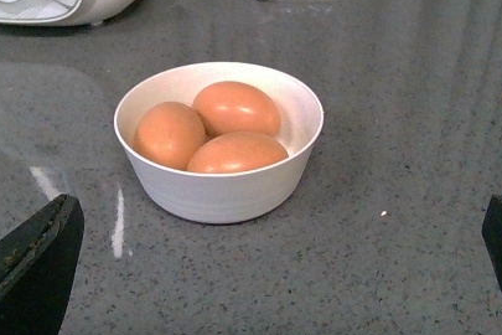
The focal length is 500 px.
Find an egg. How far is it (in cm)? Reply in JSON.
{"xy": [242, 150], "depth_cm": 25.1}
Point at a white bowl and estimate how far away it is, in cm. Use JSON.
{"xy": [239, 196], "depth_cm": 24.2}
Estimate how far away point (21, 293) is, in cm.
7.6
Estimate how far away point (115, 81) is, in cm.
40.4
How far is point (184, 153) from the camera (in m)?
0.265
